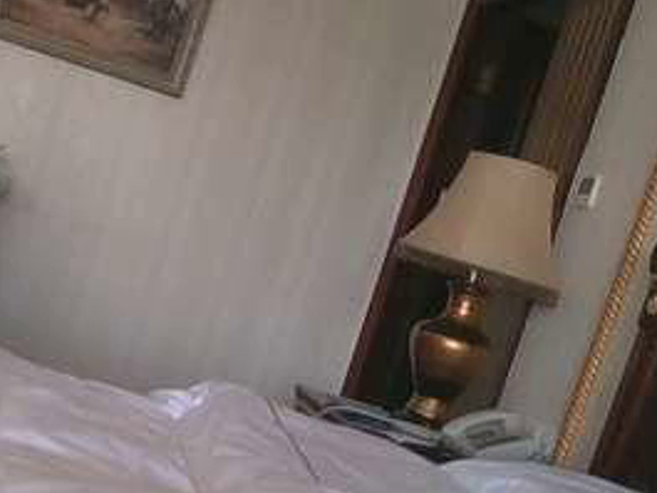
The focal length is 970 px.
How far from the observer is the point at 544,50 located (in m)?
3.783

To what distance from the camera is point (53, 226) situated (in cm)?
364.0

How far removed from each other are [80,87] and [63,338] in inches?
38.04

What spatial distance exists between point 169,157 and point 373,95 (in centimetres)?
83.8

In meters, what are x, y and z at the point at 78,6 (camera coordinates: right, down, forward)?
(-0.940, -0.907, 3.609)

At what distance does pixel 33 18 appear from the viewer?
3.564 metres

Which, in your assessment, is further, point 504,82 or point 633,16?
point 504,82

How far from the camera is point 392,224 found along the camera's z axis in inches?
158.72

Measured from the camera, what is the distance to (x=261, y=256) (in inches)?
153.09

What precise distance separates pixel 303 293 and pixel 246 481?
2.809 meters

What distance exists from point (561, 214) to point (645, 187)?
0.354 m

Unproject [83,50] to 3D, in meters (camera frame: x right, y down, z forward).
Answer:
(-0.927, -0.744, 3.626)

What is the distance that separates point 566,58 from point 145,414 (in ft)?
6.390

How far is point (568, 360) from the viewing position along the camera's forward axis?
2.598 metres

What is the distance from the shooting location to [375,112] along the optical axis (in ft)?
13.050

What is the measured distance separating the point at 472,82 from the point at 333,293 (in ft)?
3.151

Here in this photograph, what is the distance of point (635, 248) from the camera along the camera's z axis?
2490mm

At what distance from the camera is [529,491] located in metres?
1.745

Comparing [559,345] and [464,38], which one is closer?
[559,345]

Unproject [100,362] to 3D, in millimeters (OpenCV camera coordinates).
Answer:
(-895, 456, 3722)
